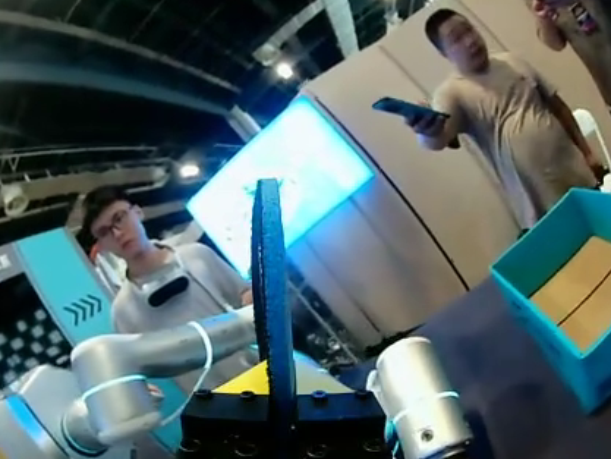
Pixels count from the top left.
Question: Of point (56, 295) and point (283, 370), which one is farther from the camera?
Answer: point (56, 295)

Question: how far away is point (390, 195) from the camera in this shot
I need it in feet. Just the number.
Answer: 6.0

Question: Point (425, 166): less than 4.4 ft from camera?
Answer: Nope

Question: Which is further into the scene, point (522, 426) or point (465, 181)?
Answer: point (465, 181)

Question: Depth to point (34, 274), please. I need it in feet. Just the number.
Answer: 5.8

